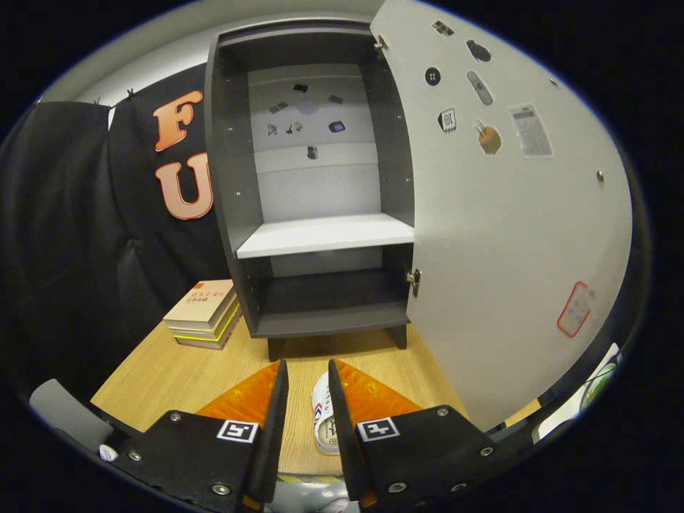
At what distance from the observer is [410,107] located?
293mm

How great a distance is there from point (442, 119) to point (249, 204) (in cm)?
42.1

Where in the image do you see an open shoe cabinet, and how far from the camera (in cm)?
[318,285], 59.6 cm

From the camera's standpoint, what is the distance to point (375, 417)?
7.5cm

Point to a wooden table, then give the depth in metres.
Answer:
(168, 378), 0.376 metres

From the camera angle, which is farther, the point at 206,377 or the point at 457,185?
the point at 206,377

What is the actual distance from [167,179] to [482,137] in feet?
3.135

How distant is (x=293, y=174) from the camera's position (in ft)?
1.864

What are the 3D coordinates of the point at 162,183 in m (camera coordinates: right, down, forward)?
(-0.671, -0.339, 0.661)

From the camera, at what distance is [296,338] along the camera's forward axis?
549 millimetres

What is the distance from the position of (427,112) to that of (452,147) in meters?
0.085

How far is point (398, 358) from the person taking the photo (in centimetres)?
45.8

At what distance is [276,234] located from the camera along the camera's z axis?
45.6cm

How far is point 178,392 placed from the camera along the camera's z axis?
338 mm

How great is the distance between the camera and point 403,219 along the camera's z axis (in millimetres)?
478

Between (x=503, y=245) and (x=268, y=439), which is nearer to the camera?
(x=268, y=439)

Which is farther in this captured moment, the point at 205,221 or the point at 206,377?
the point at 205,221

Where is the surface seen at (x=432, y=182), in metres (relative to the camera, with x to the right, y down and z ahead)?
(0.135, -0.124, 0.308)

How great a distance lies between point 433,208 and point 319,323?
314mm
